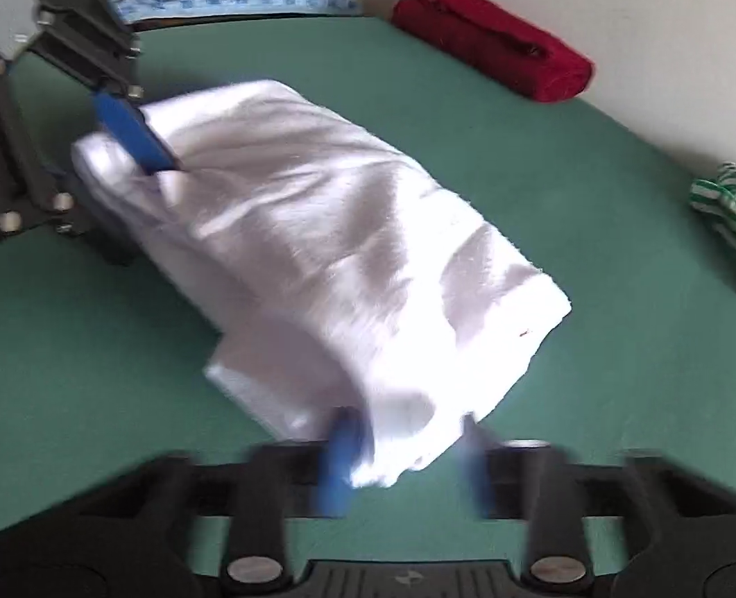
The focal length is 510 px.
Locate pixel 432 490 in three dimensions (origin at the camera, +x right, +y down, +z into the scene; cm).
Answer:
(2.3, 7.2, 18.2)

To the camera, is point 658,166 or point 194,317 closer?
point 194,317

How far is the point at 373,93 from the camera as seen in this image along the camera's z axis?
44.2cm

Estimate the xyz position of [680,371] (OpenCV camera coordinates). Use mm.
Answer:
(191, 45, 271)

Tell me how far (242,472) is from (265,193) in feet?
0.411

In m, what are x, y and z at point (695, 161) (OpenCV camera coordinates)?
(0.441, -0.188, 0.577)

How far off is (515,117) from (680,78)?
28.3 cm

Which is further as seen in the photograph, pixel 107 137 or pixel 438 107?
pixel 438 107

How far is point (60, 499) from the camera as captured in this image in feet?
0.454

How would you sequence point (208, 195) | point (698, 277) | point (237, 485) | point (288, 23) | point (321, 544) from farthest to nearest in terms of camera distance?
point (288, 23)
point (698, 277)
point (208, 195)
point (321, 544)
point (237, 485)

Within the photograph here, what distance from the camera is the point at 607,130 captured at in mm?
581

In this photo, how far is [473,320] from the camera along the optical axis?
0.543 ft

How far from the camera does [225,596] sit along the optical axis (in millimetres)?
53

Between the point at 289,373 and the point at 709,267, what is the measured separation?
0.417m

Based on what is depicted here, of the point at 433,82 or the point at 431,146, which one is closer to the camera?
the point at 431,146

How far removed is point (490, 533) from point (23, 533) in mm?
162

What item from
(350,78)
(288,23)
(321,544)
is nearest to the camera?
(321,544)

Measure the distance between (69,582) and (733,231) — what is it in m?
0.562

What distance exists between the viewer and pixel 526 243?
0.323 m

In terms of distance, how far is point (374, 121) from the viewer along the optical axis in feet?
1.303

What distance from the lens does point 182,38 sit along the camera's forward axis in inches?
17.26

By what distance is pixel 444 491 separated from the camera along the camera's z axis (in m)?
0.183

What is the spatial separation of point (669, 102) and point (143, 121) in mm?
647
